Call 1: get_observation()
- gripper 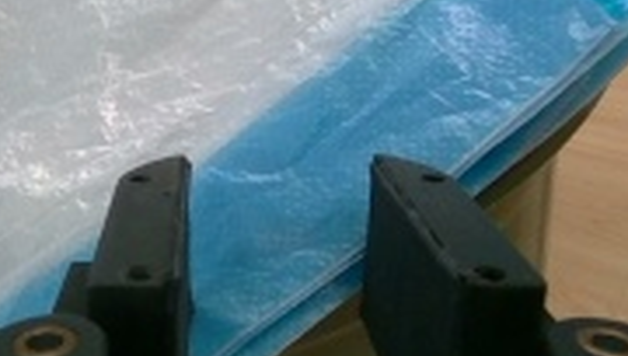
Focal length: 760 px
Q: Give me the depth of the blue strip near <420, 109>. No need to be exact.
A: 14 cm.
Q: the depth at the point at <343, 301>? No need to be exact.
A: 12 cm.
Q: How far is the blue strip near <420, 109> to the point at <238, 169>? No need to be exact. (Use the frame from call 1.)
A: 3 cm.
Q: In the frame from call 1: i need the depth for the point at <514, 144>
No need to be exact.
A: 14 cm.
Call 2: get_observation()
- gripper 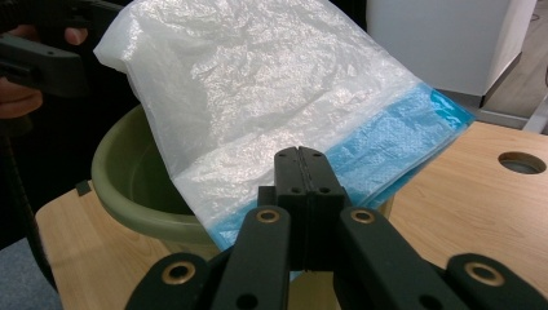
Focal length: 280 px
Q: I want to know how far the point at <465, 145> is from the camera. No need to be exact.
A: 42 cm.
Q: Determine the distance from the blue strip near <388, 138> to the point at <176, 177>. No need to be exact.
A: 10 cm.
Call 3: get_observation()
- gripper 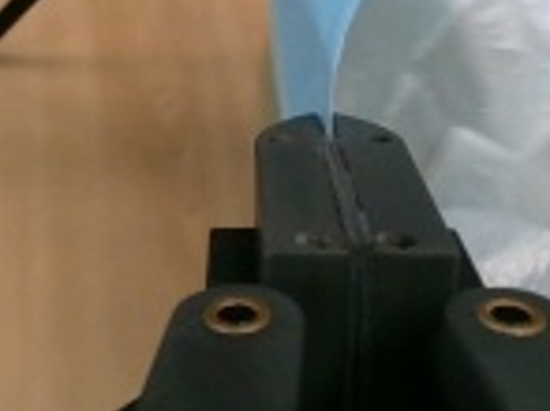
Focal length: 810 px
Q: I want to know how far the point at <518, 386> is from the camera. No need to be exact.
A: 6 cm.
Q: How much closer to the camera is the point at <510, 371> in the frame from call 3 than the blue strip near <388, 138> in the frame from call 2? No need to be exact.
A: 6 cm.
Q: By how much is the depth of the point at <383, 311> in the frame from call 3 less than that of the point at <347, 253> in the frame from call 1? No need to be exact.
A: 4 cm.
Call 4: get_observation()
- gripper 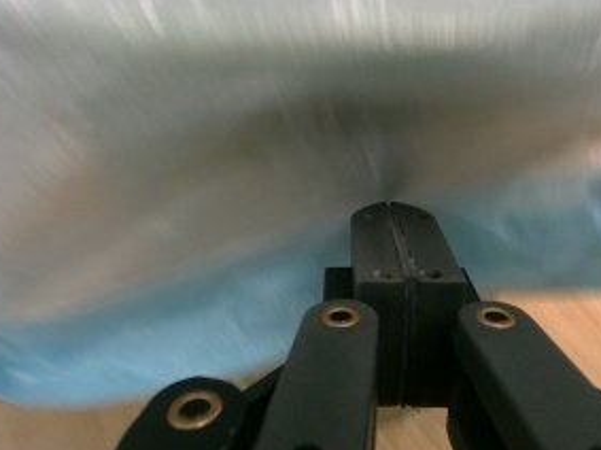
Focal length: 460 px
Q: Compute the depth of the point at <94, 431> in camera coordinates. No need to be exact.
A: 24 cm.
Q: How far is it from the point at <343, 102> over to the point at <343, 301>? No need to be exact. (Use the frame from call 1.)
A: 4 cm.
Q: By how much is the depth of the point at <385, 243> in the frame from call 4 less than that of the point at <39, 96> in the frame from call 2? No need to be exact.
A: 12 cm.
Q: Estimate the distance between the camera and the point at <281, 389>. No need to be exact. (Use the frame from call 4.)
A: 6 cm.
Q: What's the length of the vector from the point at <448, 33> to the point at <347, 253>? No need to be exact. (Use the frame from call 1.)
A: 5 cm.
